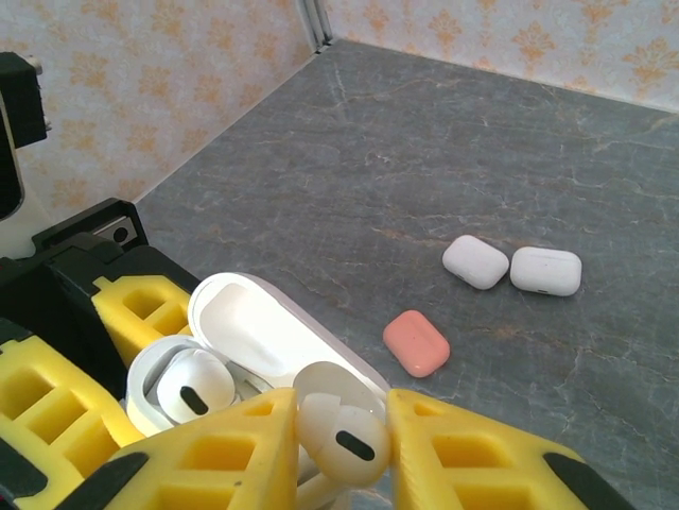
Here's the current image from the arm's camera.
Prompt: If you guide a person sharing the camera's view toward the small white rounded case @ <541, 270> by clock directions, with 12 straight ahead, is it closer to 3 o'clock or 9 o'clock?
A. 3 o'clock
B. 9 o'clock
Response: A. 3 o'clock

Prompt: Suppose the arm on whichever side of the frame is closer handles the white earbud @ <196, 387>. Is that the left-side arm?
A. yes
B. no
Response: A. yes

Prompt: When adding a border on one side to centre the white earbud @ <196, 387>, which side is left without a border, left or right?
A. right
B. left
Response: A. right

